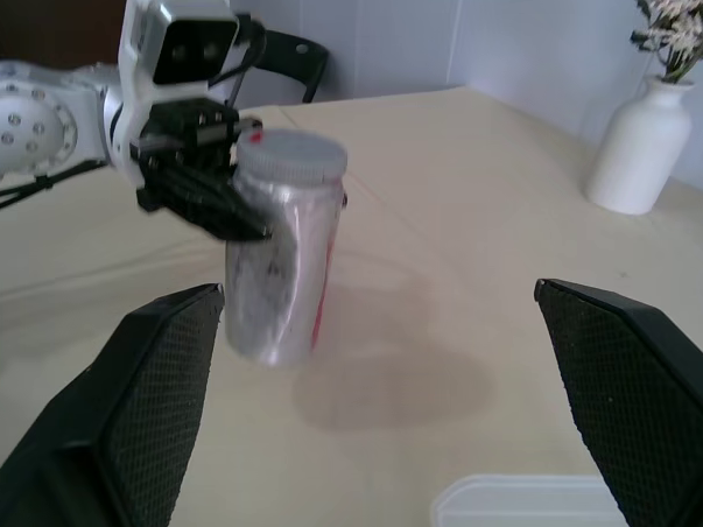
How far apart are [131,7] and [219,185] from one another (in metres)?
0.09

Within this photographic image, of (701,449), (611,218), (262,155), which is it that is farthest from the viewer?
(611,218)

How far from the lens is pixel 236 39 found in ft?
0.77

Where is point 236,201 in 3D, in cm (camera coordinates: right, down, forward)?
(-5.1, -2.8, 20.3)

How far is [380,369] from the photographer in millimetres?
312

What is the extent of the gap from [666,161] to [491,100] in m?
0.43

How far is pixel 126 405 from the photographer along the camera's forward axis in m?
0.06

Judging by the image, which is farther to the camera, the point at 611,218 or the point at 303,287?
the point at 611,218

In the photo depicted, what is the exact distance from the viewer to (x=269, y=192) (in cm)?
20.1

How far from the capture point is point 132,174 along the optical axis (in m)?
0.24

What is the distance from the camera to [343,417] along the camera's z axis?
277mm

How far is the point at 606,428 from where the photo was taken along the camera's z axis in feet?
0.25

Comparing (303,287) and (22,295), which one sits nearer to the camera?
(303,287)

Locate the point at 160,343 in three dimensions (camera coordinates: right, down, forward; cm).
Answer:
(-2.9, 1.2, 7.0)

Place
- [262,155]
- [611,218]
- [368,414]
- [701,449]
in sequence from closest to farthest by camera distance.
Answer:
[701,449] < [262,155] < [368,414] < [611,218]

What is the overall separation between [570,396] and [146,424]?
76 millimetres

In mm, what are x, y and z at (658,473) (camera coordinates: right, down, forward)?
(44, 30, 65)

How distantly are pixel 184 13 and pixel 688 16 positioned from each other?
43.5 centimetres

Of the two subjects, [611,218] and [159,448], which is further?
[611,218]

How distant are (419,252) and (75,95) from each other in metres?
0.29

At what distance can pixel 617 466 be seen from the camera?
2.94 inches

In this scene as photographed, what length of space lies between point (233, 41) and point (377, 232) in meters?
0.24

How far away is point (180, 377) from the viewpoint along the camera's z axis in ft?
0.25
